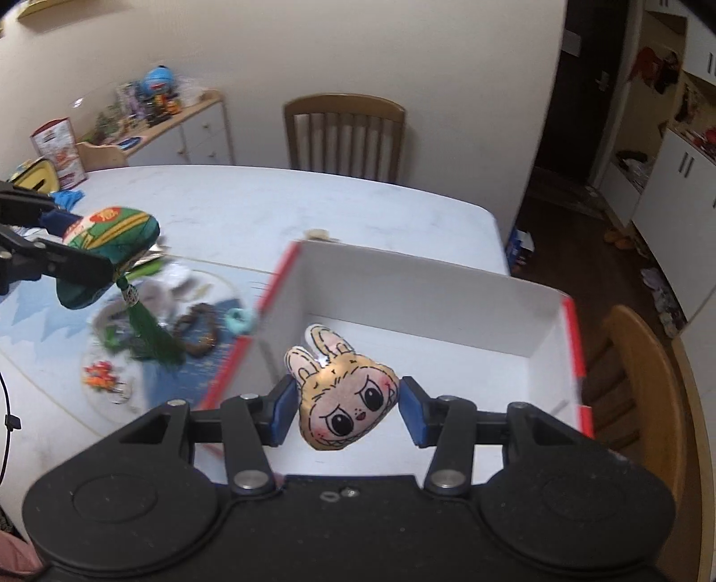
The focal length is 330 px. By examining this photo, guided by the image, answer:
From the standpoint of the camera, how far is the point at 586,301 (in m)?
1.454

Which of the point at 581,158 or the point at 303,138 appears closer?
the point at 303,138

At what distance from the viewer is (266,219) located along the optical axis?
53.4cm

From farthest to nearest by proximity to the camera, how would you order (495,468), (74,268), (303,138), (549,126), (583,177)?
(583,177) > (549,126) > (303,138) > (495,468) > (74,268)

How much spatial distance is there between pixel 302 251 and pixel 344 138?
103.3 cm

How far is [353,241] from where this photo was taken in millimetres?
494

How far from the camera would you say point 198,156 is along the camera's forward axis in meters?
1.121

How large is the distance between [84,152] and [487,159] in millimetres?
1452

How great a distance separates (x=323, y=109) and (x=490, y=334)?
1.065m

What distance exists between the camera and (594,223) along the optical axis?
1.982 metres

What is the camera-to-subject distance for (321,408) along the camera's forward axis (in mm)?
132

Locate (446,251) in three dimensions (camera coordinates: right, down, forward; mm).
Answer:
(142, -82, 484)

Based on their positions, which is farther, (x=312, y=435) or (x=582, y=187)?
(x=582, y=187)

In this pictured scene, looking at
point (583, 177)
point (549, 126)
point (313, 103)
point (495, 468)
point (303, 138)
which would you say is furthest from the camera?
point (583, 177)

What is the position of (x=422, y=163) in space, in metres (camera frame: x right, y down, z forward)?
(0.284, -0.571, 1.232)

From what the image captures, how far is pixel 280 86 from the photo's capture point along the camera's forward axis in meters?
1.084

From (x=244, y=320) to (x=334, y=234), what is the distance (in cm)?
21.1

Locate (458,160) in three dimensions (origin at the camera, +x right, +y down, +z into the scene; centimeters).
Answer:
(41.9, -57.6, 118.0)

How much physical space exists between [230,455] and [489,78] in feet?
4.227

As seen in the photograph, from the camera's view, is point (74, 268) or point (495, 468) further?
point (495, 468)

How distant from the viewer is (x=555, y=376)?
27.0 centimetres

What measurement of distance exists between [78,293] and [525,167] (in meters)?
1.403

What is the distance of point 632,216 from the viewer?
1741mm
